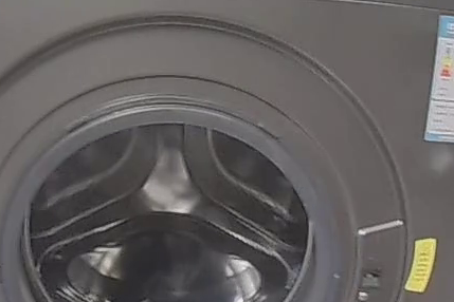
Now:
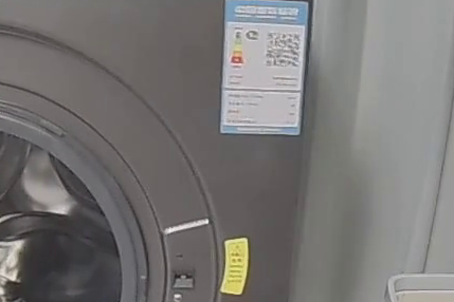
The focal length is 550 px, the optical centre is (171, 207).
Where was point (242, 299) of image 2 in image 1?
[423, 296]
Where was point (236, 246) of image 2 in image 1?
[425, 246]
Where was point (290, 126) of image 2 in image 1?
out of view
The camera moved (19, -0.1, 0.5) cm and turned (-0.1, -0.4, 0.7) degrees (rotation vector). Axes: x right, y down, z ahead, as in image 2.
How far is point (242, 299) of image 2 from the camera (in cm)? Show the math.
Same point in image 1: (423, 296)
Lens distortion: too large to triangulate
Estimated depth: about 51.9 cm
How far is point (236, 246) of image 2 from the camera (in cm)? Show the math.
Same point in image 1: (425, 246)
Lens distortion: too large to triangulate
Estimated depth: about 50.0 cm
